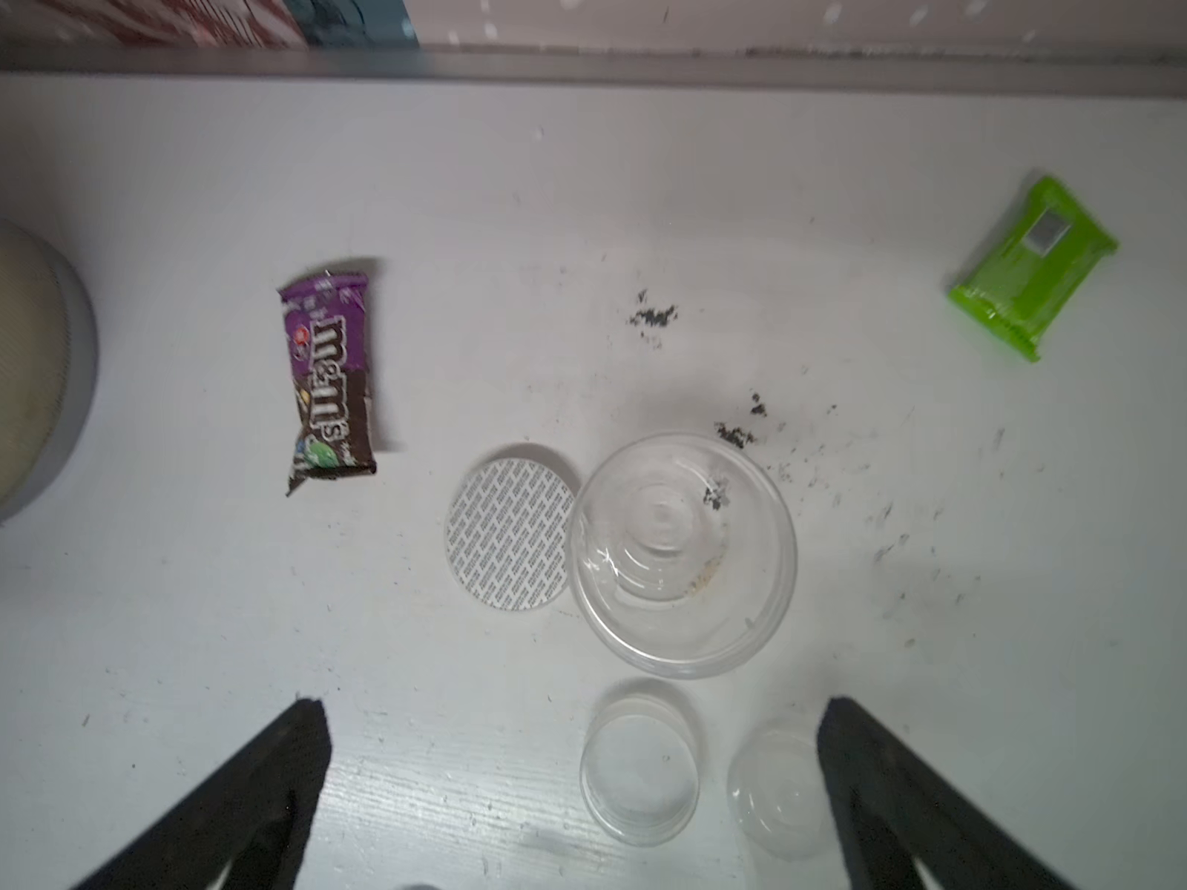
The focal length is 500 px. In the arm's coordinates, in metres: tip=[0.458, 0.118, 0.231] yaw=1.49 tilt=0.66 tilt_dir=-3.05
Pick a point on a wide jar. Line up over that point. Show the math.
Wide jar: at (682, 554)
Going straight down, the gripper lands at: (621, 600)
Offset right in the picture: about 0.035 m
Offset up in the picture: about 0.025 m
Picture right, in the arm's axes = (cos(yaw), sin(yaw)) = (cos(1.49), sin(1.49)) = (0.081, 0.997)
Picture up, in the arm's axes = (-sin(yaw), cos(yaw)) = (-0.997, 0.081)
Move = offset right * picture right + offset up * picture up = 0.035 * (0.081, 0.997) + 0.025 * (-0.997, 0.081) = (-0.022, 0.037) m
Goal = tip + move = (0.458, 0.118) + (-0.022, 0.037) = (0.436, 0.155) m
Length of the move = sqrt((-0.022)^2 + 0.037^2) = 0.043 m
Lined up to begin with (within 0.02 m)? 0.043 >= 0.02, so no
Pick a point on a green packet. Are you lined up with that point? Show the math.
Green packet: at (1032, 267)
Going straight down, the gripper lands at: (621, 600)
Offset right in the picture: about 0.224 m
Offset up in the picture: about 0.170 m
Picture right, in the arm's axes = (cos(yaw), sin(yaw)) = (cos(1.49), sin(1.49)) = (0.081, 0.997)
Picture up, in the arm's axes = (-sin(yaw), cos(yaw)) = (-0.997, 0.081)
Move = offset right * picture right + offset up * picture up = 0.224 * (0.081, 0.997) + 0.170 * (-0.997, 0.081) = (-0.151, 0.237) m
Goal = tip + move = (0.458, 0.118) + (-0.151, 0.237) = (0.307, 0.355) m
Length of the move = sqrt((-0.151)^2 + 0.237^2) = 0.281 m
Lined up (within 0.02 m)? 0.281 >= 0.02, so no
